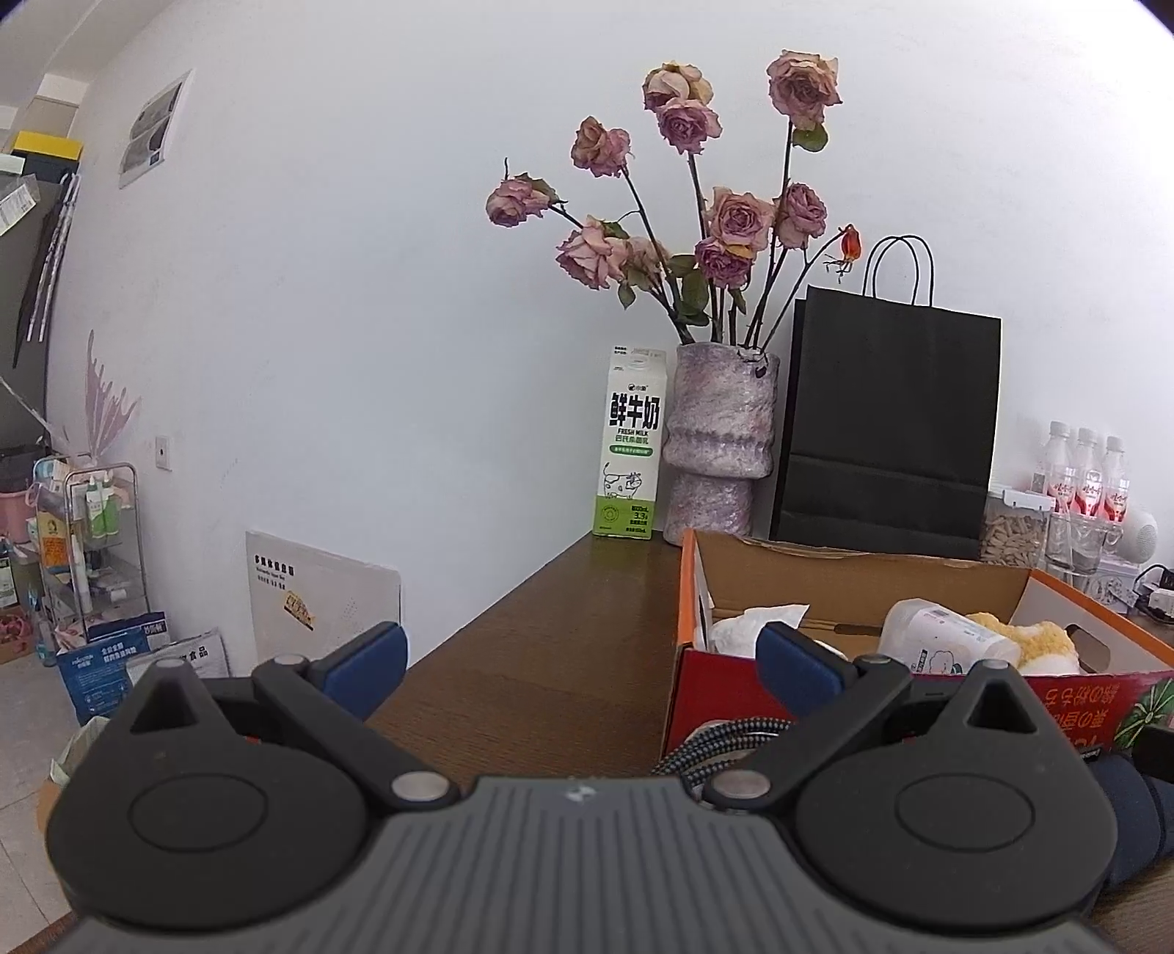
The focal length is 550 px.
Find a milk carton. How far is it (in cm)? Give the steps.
Position in the image: (637, 376)
Opposite edges: (602, 440), (660, 445)
Size in pixels = √((660 − 602)² + (445 − 440)²) = 58 px
Real size ≈ 7.0 cm
Distance = focal length × real size ÷ size in pixels = 550 × 7.0 ÷ 58 = 66.4 cm
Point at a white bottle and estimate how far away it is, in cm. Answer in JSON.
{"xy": [923, 634], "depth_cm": 25.9}
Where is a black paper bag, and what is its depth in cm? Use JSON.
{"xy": [890, 389], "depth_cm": 54.8}
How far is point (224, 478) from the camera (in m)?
1.027
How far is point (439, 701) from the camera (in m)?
0.275
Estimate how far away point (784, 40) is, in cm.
59.3
